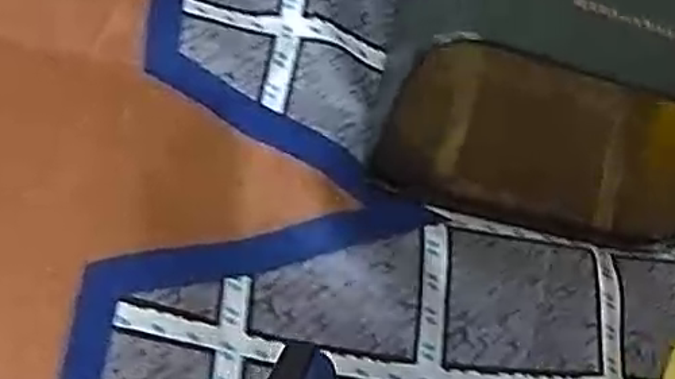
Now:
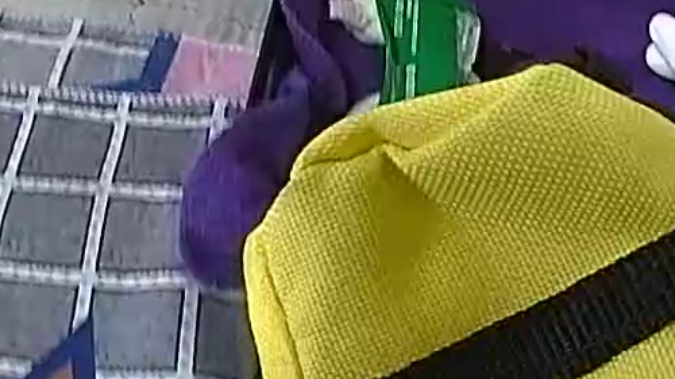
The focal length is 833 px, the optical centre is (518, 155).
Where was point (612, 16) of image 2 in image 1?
out of view
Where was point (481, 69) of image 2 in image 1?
out of view
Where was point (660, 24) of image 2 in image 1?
out of view
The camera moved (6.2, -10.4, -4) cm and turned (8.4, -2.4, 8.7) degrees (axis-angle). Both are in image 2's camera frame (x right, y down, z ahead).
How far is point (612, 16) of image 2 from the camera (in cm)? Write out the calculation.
Same point in image 1: out of view, so can't triangulate
Estimated depth: about 43.9 cm
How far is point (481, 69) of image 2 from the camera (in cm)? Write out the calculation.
Same point in image 1: out of view, so can't triangulate
Estimated depth: about 38.9 cm
